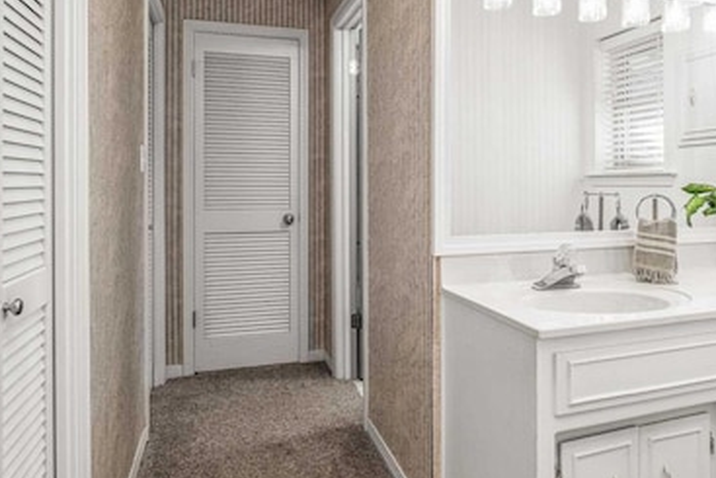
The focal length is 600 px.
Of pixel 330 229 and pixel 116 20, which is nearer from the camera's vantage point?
pixel 116 20

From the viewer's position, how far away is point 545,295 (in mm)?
1793

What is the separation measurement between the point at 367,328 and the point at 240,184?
1.41 metres

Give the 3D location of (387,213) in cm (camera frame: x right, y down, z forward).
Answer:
(13, -11, 248)

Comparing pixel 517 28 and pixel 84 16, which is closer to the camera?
pixel 84 16

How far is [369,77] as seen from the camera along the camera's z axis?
107 inches

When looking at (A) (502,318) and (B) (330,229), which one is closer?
(A) (502,318)

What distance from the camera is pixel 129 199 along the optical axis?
2.30 meters

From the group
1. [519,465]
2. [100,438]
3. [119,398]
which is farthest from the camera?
[119,398]

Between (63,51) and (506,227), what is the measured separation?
1.39m

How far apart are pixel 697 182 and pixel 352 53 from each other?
1988 mm

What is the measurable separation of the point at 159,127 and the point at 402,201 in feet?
6.02

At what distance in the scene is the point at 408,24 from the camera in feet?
6.96

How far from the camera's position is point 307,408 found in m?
3.17

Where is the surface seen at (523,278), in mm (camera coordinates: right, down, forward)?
(562, 128, 2001)

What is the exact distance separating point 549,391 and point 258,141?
2.73m

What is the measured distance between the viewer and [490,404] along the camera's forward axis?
1.66 meters

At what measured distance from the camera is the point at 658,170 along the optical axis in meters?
2.19

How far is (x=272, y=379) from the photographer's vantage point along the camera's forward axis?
3.63 metres

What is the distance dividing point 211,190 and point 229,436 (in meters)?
1.48

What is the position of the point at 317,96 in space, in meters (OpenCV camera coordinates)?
(-0.25, -0.90, 3.75)

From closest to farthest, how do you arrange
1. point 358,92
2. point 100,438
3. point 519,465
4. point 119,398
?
point 519,465
point 100,438
point 119,398
point 358,92

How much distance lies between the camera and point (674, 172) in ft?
7.27
